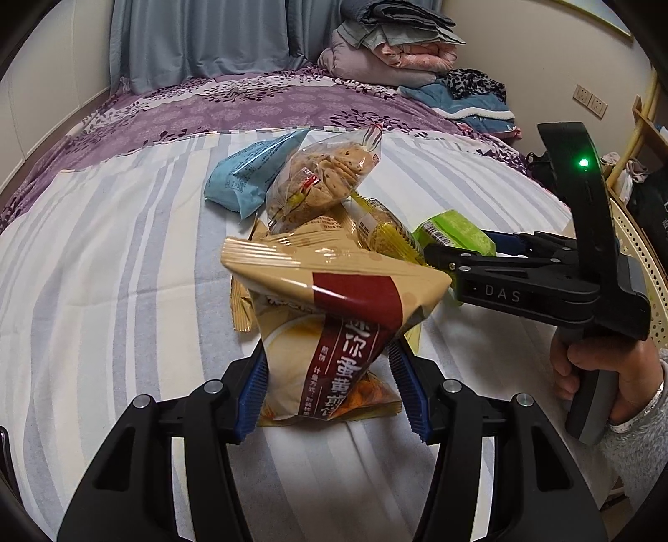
**Question:** Tell me the distance from the camera to pixel (313,477). [inches]
**Answer:** approximately 4.0 inches

**Question:** Measured from the camera, is pixel (480,129) farther than pixel (243,354)?
**Answer:** yes

**Question:** distance pixel (157,337) and pixel (243,354)
[inches]
**Answer:** approximately 2.4 inches

**Question:** Looking at this photo, is pixel (371,356) farther from the camera than pixel (174,353)?
**Answer:** no

**Question:** Give me the range from the camera to pixel (157,337). [inches]
**Answer:** approximately 5.4 inches

**Question:** Estimate the distance that separates pixel (371,356) and pixel (391,302). [inches]
**Answer:** approximately 0.9 inches

**Question:** Say the depth of pixel (391,302). [inches]
**Answer:** approximately 3.1 inches

